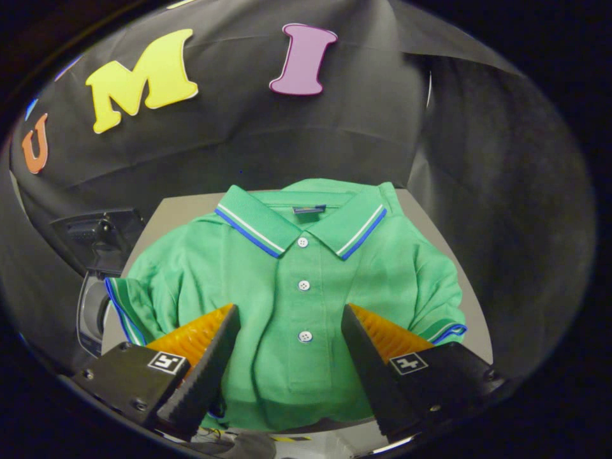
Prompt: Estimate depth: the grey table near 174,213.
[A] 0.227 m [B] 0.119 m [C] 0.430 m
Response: A

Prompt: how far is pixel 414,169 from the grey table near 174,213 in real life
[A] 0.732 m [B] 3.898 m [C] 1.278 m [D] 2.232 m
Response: A

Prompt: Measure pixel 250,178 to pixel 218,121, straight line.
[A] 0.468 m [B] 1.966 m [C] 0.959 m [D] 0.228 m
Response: D

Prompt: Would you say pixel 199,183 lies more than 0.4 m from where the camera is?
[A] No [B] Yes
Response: B

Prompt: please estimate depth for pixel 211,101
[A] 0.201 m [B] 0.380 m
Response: B

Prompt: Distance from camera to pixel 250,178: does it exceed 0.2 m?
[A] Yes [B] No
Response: A

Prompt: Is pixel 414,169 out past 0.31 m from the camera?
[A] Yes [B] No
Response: A

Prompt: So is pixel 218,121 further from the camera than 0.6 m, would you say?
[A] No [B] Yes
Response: A

